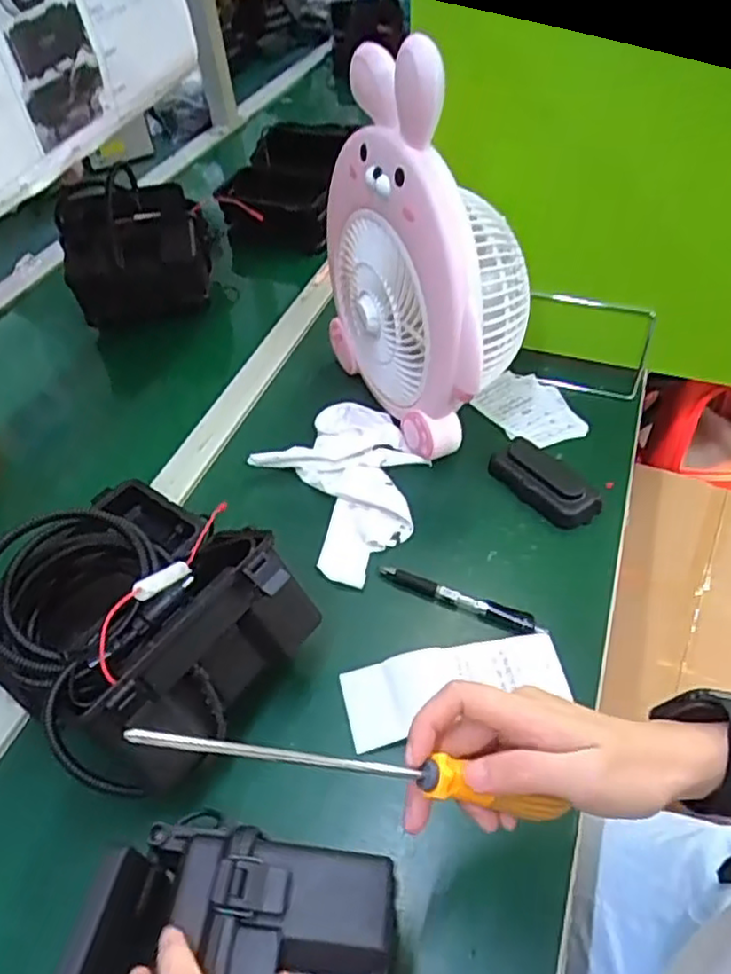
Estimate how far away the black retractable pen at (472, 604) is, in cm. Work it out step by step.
Edges: (380, 574), (547, 633)
Real span parallel to the image plane ≈ 14.5 cm
Span in pixels = √((547 − 380)² + (633 − 574)²) = 177 px
Focal length ≈ 690 px
Depth = focal length × real span ÷ span in pixels = 690 × 14.5 ÷ 177 = 56.5 cm
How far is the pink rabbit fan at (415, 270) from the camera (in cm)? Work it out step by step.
Edges: (418, 31), (431, 459)
Real span parallel to the image plane ≈ 39.7 cm
Span in pixels = √((431 − 418)² + (459 − 31)²) = 428 px
Depth = focal length × real span ÷ span in pixels = 690 × 39.7 ÷ 428 = 64.0 cm
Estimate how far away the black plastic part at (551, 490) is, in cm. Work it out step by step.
Edges: (497, 451), (591, 521)
Real span parallel to the image plane ≈ 10.8 cm
Span in pixels = √((591 − 497)² + (521 − 451)²) = 117 px
Depth = focal length × real span ÷ span in pixels = 690 × 10.8 ÷ 117 = 63.7 cm
